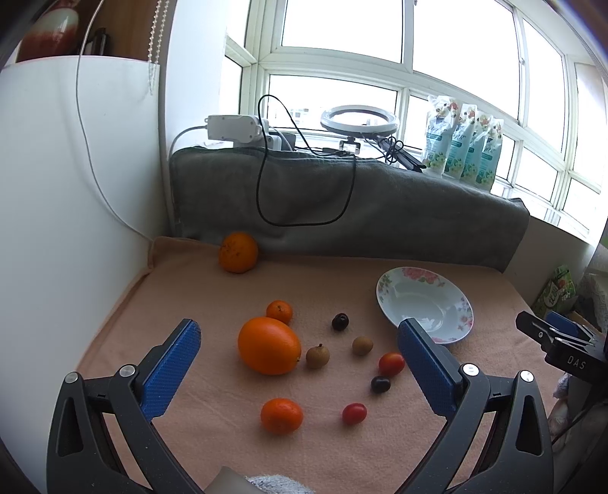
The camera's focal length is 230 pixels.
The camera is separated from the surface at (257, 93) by 89 cm.
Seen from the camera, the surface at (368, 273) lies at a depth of 42 cm.
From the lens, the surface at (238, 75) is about 78 cm away.
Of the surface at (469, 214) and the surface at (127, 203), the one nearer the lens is the surface at (127, 203).
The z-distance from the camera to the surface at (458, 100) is 40 cm.
